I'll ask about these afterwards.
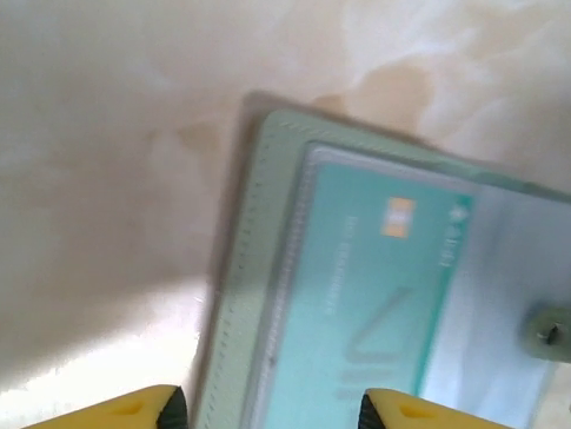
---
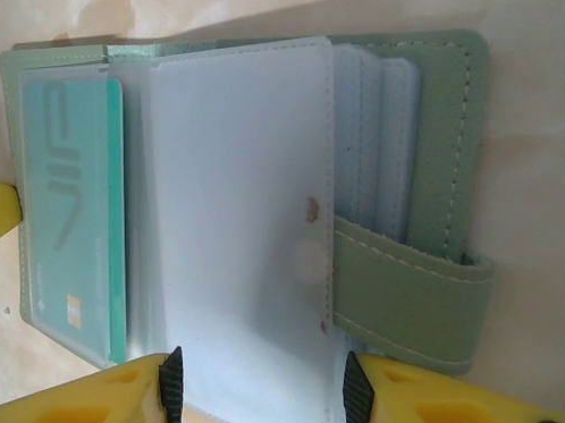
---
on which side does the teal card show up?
left
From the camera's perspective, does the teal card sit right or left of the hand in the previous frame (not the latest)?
right
